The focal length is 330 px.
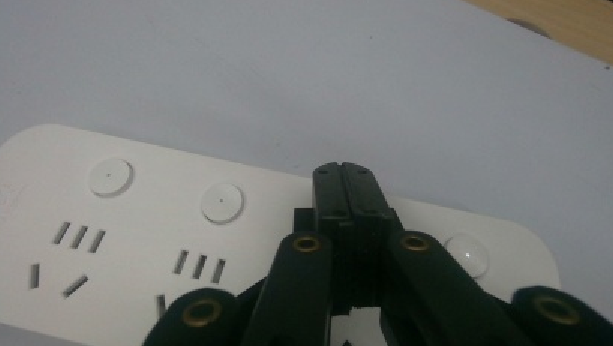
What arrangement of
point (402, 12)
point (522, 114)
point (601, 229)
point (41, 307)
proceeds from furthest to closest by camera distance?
point (402, 12) → point (522, 114) → point (601, 229) → point (41, 307)

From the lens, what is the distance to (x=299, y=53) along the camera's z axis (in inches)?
7.22

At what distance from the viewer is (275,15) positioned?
0.642 feet

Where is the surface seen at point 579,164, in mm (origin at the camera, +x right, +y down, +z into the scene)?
(134, -4, 160)

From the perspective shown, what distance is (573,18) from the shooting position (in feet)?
0.686

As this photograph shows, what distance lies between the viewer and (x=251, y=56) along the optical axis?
18.1 centimetres

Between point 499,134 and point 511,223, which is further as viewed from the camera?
point 499,134

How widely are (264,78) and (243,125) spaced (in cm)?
3.1

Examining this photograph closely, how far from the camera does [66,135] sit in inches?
4.75

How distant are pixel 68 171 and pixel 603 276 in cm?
21.6

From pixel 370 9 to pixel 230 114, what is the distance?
0.369 ft

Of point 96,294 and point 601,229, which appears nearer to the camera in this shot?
point 96,294

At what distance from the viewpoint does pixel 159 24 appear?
0.189 metres

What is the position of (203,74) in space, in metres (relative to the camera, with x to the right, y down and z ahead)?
(-0.056, -0.054, 0.175)

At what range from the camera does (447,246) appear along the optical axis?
4.18 inches

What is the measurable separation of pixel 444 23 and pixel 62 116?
8.64 inches

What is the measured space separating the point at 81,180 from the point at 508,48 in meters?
0.226

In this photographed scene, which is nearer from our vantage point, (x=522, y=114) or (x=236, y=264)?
(x=236, y=264)

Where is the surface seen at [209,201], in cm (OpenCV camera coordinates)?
(-3.3, 1.0, 11.0)

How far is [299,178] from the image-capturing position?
0.117m

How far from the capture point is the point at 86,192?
0.111 meters

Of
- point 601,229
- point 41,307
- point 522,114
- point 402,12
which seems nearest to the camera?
point 41,307

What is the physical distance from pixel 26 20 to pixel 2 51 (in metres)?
0.026
